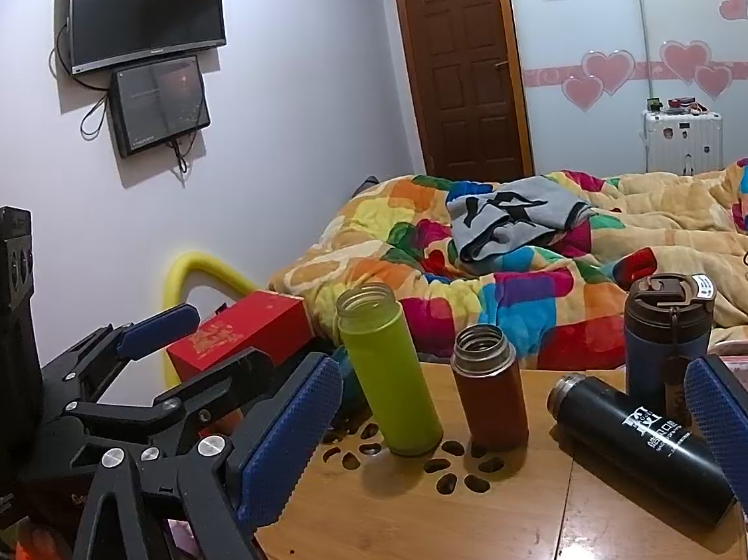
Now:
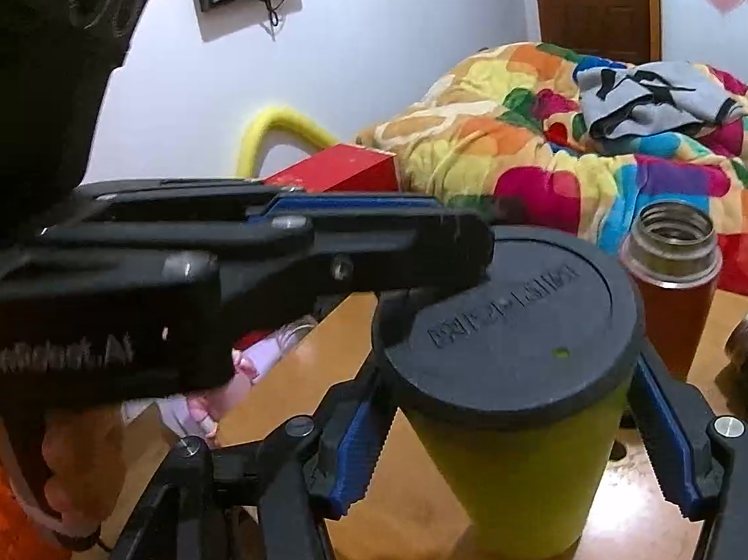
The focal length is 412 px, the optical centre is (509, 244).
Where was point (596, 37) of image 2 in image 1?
[474, 147]
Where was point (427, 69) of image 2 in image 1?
[321, 203]
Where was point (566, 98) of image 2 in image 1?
[442, 225]
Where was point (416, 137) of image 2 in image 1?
[318, 282]
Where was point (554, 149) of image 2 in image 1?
[429, 279]
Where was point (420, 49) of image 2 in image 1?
[313, 184]
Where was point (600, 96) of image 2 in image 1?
[467, 223]
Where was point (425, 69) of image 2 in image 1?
[319, 203]
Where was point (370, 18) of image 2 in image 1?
[266, 159]
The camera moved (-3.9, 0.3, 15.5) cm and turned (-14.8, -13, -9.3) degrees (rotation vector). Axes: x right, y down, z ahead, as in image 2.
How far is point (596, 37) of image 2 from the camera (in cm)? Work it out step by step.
In image 1: (474, 147)
Lens distortion: too large to triangulate
Estimated depth ≈ 249.8 cm
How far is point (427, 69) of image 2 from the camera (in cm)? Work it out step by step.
In image 1: (321, 203)
Lens distortion: too large to triangulate
Estimated depth ≈ 186.3 cm
